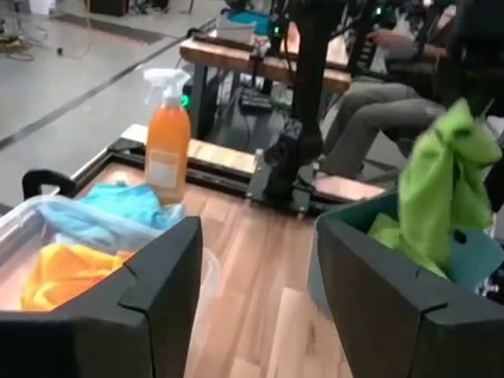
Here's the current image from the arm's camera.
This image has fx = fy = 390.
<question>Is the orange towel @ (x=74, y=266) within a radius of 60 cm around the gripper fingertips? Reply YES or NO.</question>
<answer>YES</answer>
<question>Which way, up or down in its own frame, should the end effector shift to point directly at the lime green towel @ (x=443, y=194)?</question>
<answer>down</answer>
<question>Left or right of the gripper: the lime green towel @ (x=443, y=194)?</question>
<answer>right</answer>
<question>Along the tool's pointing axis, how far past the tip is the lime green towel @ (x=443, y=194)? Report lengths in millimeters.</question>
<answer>324</answer>
